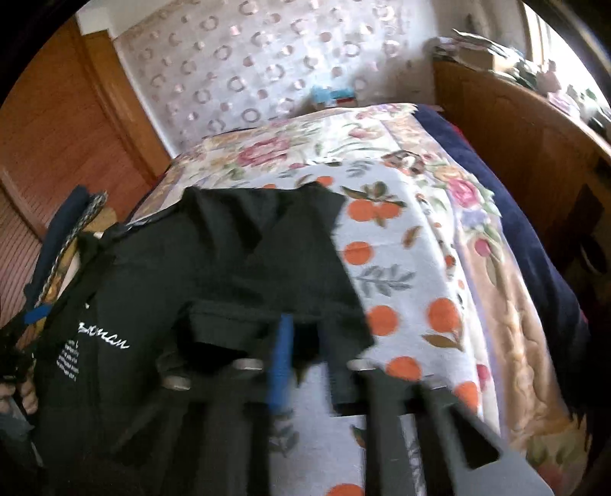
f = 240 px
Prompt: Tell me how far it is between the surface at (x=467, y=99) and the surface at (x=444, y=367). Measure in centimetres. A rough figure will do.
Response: About 171 centimetres.

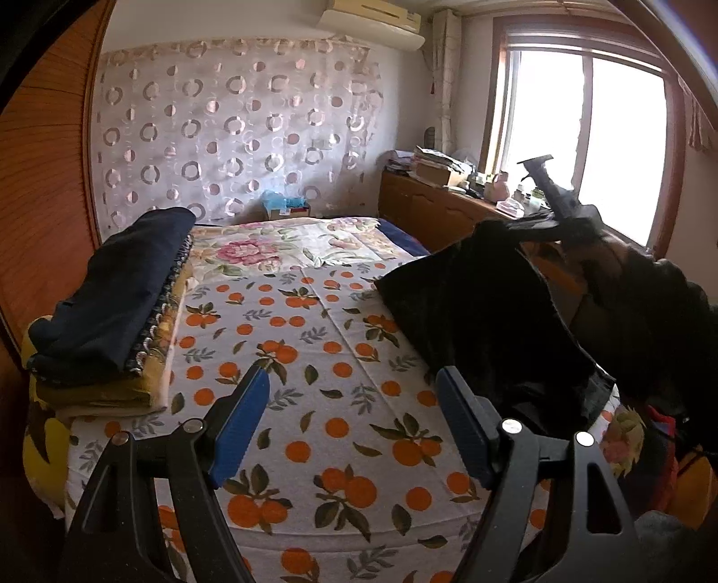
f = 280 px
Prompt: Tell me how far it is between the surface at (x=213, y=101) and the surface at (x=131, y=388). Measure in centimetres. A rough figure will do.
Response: About 195 centimetres.

